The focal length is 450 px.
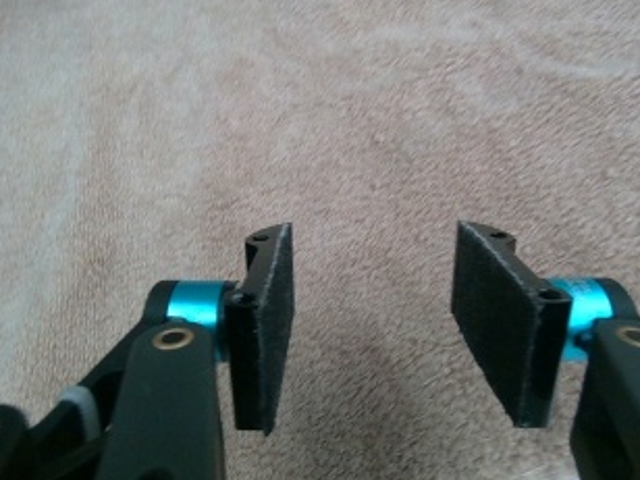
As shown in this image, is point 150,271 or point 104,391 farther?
point 150,271

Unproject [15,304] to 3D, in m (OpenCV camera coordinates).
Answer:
(-0.107, 0.023, 0.160)

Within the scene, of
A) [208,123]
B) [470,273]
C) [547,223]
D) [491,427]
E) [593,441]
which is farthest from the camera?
[208,123]

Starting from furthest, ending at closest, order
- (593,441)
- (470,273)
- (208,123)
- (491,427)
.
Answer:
1. (208,123)
2. (491,427)
3. (470,273)
4. (593,441)

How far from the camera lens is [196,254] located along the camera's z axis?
0.521 feet

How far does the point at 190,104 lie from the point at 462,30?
12.5 cm

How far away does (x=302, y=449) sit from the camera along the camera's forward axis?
0.120m

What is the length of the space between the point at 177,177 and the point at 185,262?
0.040m

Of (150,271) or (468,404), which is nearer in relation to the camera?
(468,404)

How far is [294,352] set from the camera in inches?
5.30

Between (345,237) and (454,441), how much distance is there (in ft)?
0.228

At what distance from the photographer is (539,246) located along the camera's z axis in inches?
5.54

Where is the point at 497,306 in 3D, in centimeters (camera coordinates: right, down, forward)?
(3.2, 1.2, 8.2)

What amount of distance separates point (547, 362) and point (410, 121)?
0.406 feet

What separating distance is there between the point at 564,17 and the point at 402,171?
0.361 ft

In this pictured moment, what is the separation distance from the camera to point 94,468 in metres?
0.055

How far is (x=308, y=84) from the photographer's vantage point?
0.641 feet

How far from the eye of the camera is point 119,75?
0.719 feet

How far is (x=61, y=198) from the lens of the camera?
18.3 centimetres

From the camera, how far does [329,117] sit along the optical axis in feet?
0.601

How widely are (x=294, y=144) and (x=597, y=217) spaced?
110mm

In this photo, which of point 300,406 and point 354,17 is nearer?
point 300,406

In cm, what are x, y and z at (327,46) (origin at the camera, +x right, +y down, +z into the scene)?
(0.3, -8.9, 20.7)
